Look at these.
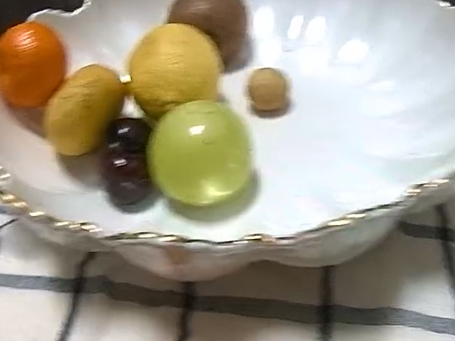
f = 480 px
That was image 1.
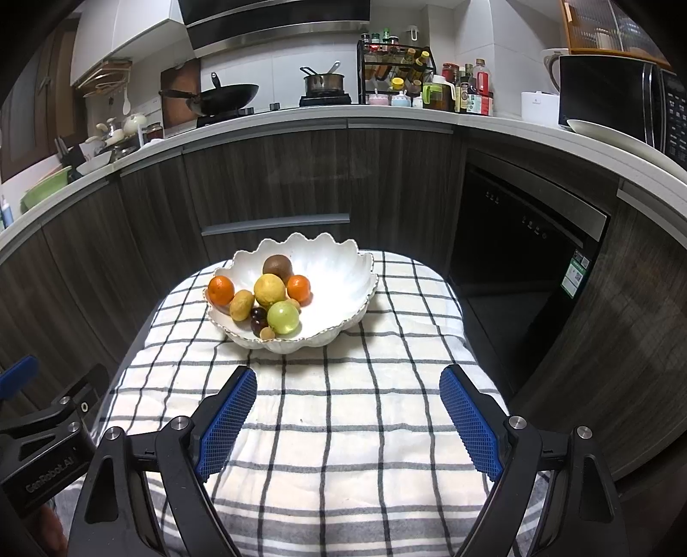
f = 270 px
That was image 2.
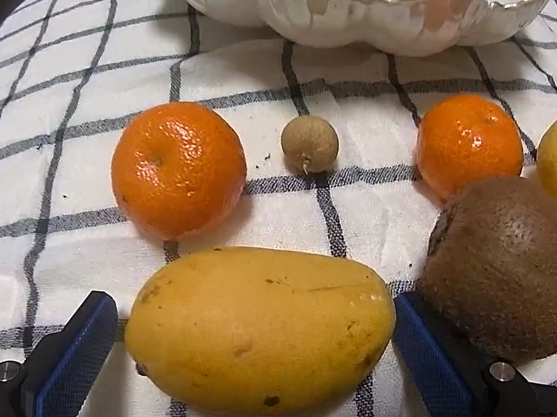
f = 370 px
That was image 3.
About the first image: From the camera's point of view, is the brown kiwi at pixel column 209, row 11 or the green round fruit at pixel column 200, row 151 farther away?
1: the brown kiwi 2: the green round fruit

1

